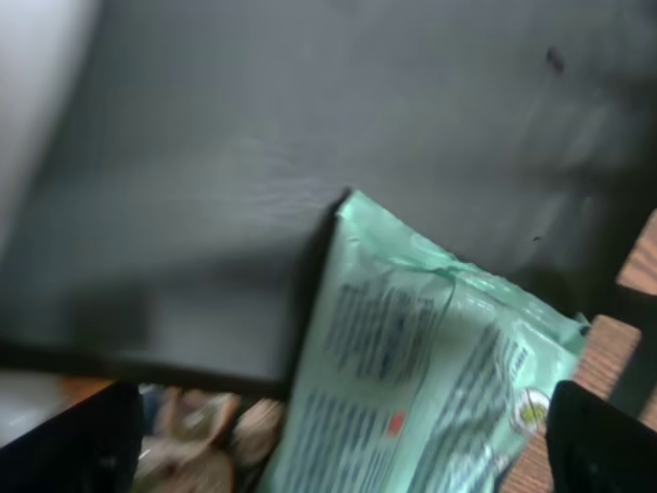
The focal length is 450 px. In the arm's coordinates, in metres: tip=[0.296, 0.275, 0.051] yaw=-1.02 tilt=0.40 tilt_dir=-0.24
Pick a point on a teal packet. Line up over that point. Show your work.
Teal packet: at (440, 354)
Going straight down, the gripper lands at: (312, 362)
Offset right in the picture ~ 0.033 m
Offset up in the picture ~ 0.001 m
Picture right, in the arm's axes = (cos(yaw), sin(yaw)) = (cos(-1.02), sin(-1.02)) = (0.523, -0.852)
Picture up, in the arm's axes = (-sin(yaw), cos(yaw)) = (0.852, 0.523)
Move = offset right * picture right + offset up * picture up = 0.033 * (0.523, -0.852) + 0.001 * (0.852, 0.523) = (0.018, -0.028) m
Goal = tip + move = (0.296, 0.275) + (0.018, -0.028) = (0.314, 0.247) m
Distance to move = sqrt(0.018**2 + (-0.028)**2) = 0.033 m
Lined up already (within 0.02 m)? 0.033 >= 0.02, so no
